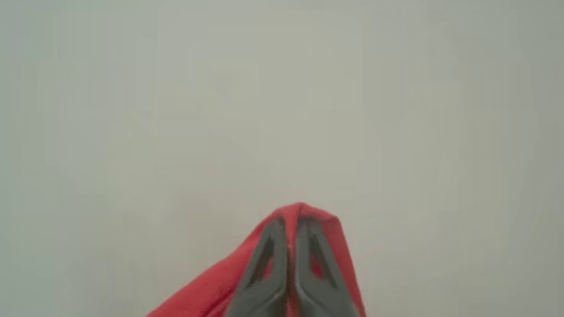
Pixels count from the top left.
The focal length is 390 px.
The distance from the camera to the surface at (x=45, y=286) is 676 millimetres.
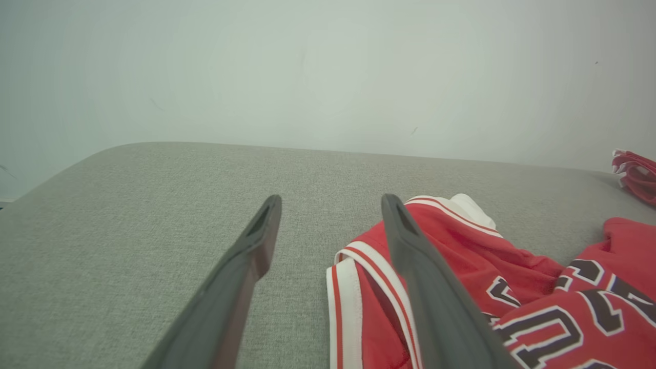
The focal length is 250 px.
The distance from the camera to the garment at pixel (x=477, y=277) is 188 millimetres.
